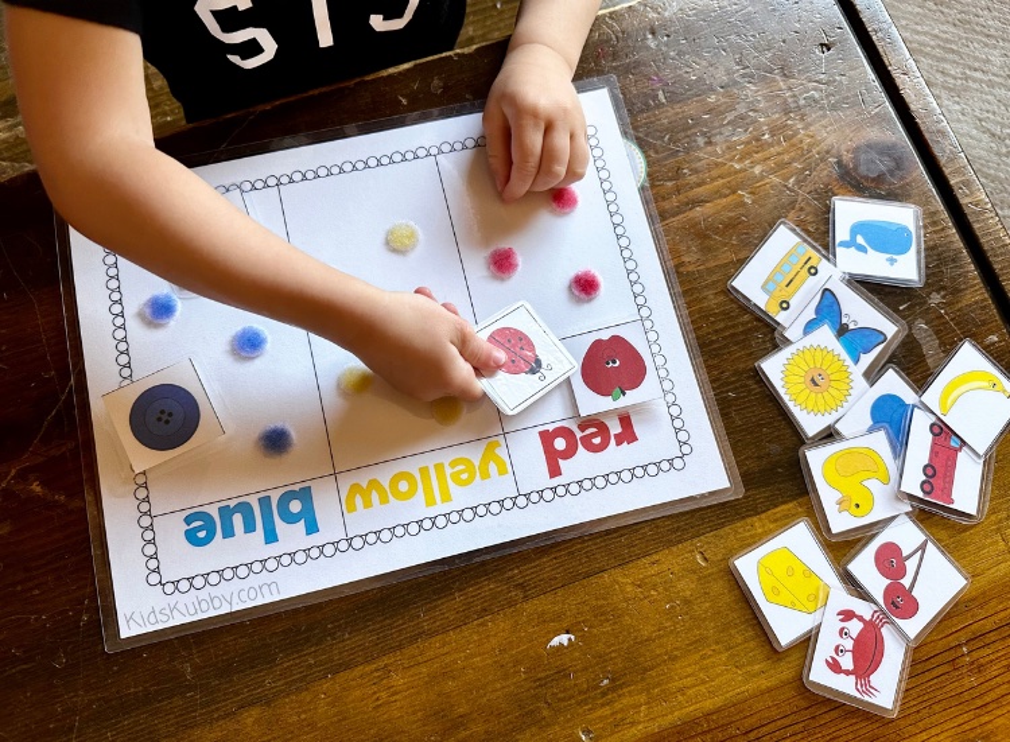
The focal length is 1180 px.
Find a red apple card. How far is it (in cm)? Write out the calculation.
Pixel: (613, 368)
Endpoints: (575, 396), (649, 344)
Span in pixels = sqrt((649 - 575)^2 + (396 - 344)^2) = 90 px
Real span ≈ 4.2 cm
Depth = focal length * real span / span in pixels = 1180 * 4.2 / 90 = 55.1 cm
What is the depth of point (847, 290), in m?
0.56
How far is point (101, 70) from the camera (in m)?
0.46
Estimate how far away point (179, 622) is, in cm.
50.9
